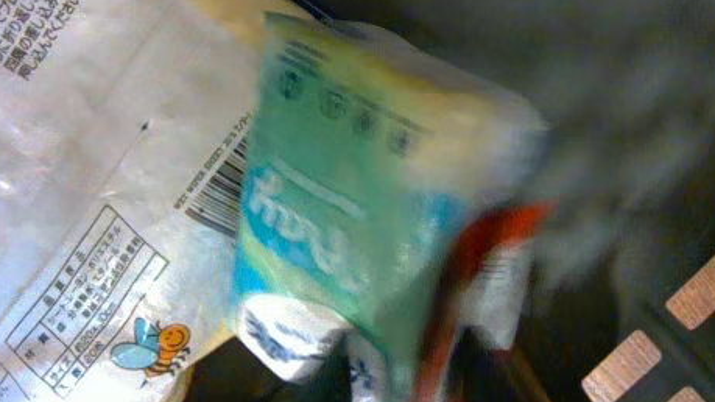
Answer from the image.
Operator: What is the depth value of pixel (396, 271)? Reply in plain English.
Robot: Around 8.4 cm.
Operator: What distance is there between pixel (102, 25) and pixel (410, 187)? Reply in plain English.
Robot: roughly 7.5 cm
Operator: What's the range from the camera to pixel (19, 267)? Reply in plain English.
Robot: Estimated at 12.0 cm.
Operator: Report the depth value at pixel (102, 25). Reply in plain English.
Robot: Estimated at 10.8 cm.
Operator: Of the two, pixel (383, 17) and pixel (288, 203), which is closest to the camera? Reply in plain English.
Robot: Pixel (288, 203), by the look of it.
Operator: I'm wondering how far pixel (288, 203) is from pixel (373, 362). Reply in plain English.
Robot: It's about 3.1 cm.
Operator: Looking at this photo, what's the depth of pixel (373, 362)? Reply in plain English.
Robot: Looks like 8.7 cm.
Operator: camera to pixel (410, 187) distance pls
Reply in plain English.
Robot: Approximately 8.0 cm.
